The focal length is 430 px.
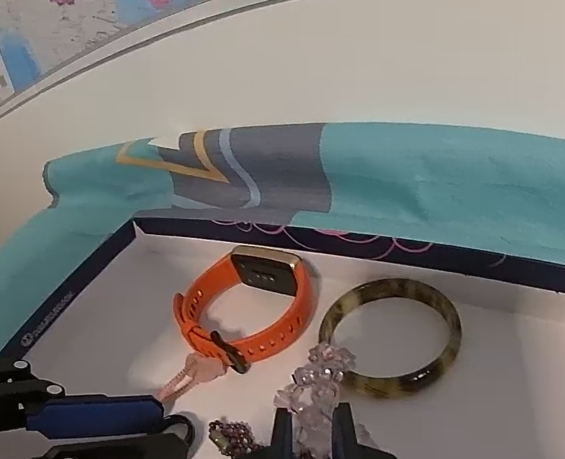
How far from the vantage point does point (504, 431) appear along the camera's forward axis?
0.125 meters

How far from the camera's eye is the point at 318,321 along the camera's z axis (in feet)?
0.641

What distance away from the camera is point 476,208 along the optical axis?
0.777 feet

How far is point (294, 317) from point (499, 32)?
0.191m

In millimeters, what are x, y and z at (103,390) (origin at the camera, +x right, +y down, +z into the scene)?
(-97, 81, 198)

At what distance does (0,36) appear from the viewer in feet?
1.458

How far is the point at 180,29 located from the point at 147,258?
7.30 inches

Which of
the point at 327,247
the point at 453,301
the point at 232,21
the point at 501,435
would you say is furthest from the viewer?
the point at 232,21

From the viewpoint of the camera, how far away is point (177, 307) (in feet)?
0.691

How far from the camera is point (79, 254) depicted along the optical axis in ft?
1.138

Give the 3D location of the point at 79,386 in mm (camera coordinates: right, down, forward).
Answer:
(-115, 82, 205)

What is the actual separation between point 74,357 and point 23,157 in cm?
53.9

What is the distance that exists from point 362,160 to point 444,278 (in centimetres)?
11.5

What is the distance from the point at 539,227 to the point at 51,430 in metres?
0.272

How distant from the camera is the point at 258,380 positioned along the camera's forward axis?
177 mm

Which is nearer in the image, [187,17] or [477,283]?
[477,283]

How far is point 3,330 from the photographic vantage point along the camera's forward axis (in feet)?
0.949

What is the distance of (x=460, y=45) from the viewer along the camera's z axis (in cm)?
21.3

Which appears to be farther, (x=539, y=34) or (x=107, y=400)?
(x=539, y=34)

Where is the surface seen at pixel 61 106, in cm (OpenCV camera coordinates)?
(-27.3, -16.5, 46.4)

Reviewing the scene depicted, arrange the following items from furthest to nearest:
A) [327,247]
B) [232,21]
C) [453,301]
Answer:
1. [232,21]
2. [327,247]
3. [453,301]

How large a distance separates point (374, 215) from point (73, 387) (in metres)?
0.219

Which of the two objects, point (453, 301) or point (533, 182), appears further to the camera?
point (533, 182)
